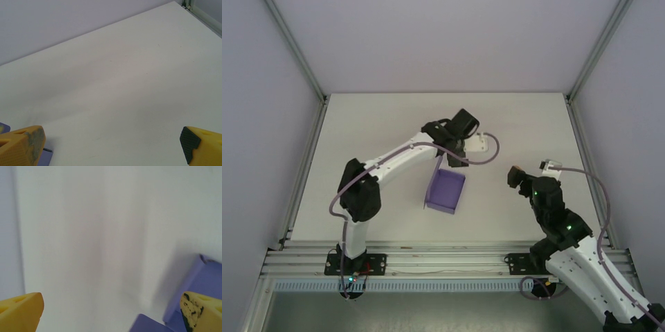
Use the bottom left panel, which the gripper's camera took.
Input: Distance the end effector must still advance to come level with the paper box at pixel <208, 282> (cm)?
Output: 8 cm
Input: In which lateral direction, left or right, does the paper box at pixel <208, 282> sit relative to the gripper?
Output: right
